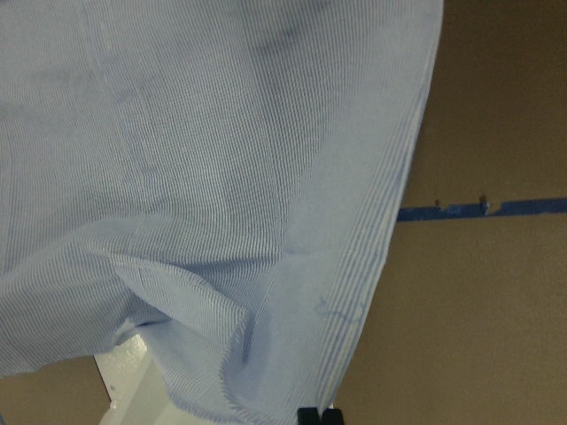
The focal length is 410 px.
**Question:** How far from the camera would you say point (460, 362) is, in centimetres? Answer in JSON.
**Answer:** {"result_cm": 31.8}

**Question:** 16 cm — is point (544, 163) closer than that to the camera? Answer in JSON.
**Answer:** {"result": false}

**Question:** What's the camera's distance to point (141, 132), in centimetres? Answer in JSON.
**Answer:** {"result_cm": 28.7}

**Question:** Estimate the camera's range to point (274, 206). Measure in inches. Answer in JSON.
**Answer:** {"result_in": 10.7}

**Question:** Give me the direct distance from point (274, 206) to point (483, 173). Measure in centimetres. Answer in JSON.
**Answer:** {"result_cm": 13.9}

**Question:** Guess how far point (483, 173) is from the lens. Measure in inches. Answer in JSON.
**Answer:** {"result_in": 10.6}

